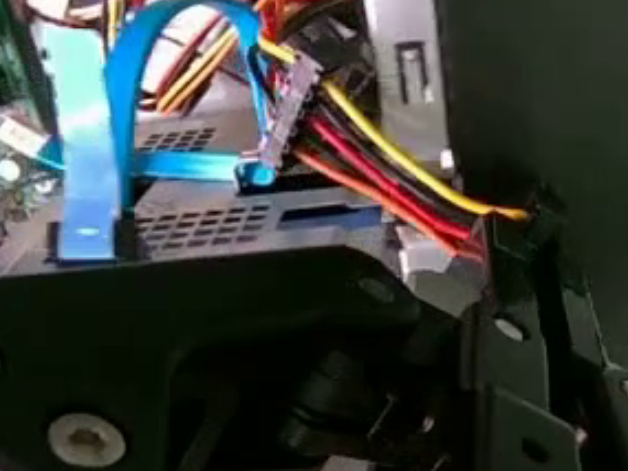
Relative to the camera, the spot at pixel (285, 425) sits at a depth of 4.5 in.
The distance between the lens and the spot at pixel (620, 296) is 6.8 in.
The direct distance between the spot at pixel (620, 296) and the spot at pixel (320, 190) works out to 4.1 in.
